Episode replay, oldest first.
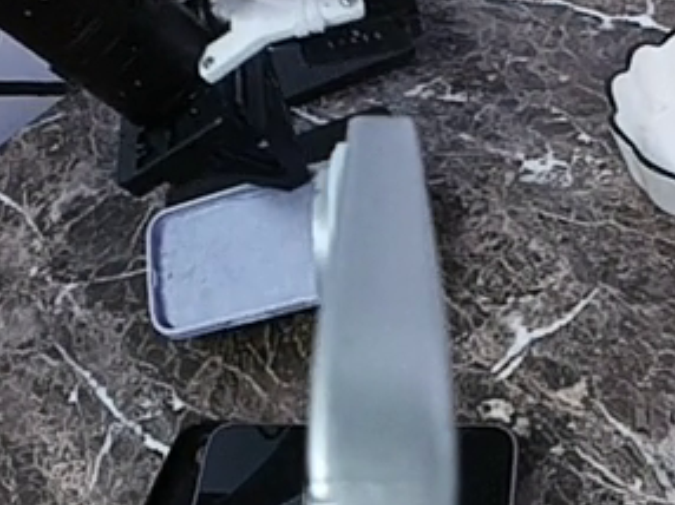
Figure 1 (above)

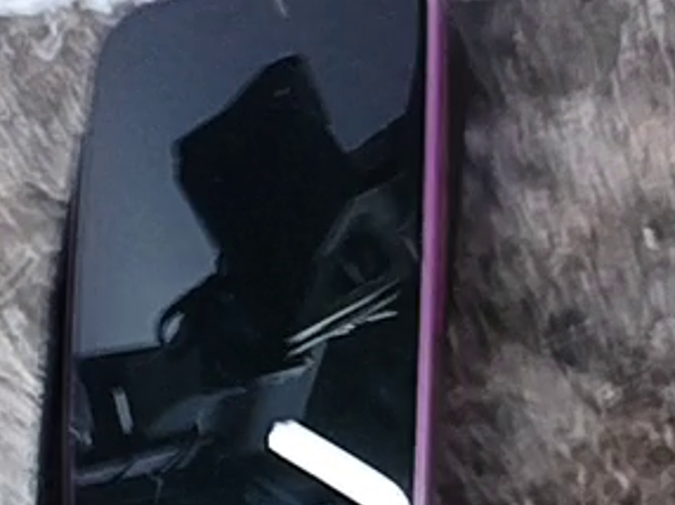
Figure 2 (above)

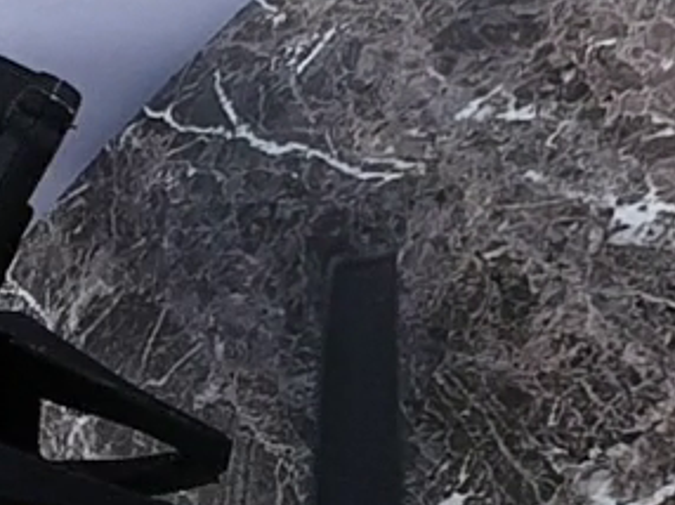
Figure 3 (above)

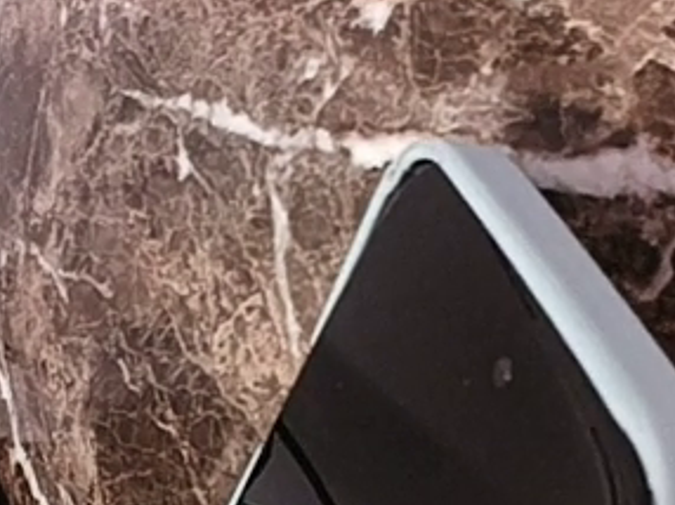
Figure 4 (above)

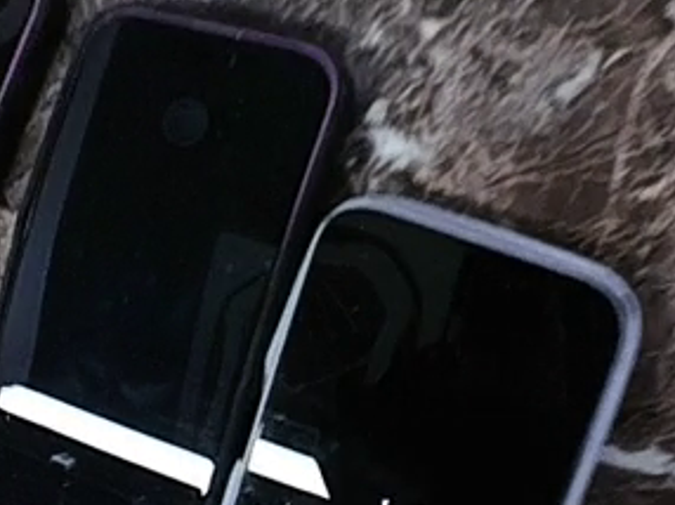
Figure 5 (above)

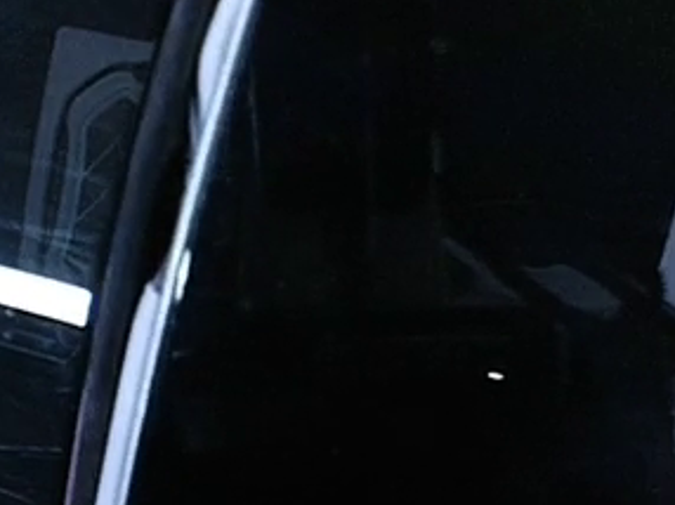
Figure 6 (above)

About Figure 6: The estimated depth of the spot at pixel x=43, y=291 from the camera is 8.5 centimeters.
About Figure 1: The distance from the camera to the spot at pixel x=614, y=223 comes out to 41.4 centimeters.
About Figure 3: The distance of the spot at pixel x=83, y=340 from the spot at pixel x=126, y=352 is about 4.8 centimeters.
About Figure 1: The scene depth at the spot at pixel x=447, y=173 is 47.3 centimeters.
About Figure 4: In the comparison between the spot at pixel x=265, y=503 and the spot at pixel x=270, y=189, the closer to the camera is the spot at pixel x=265, y=503.
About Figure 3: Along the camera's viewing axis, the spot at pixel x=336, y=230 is 39.1 centimeters out.
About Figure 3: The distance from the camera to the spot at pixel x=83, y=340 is 46.4 centimeters.
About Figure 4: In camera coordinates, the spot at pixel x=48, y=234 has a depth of 27.1 centimeters.
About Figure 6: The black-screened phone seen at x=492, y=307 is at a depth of 8.4 centimeters.
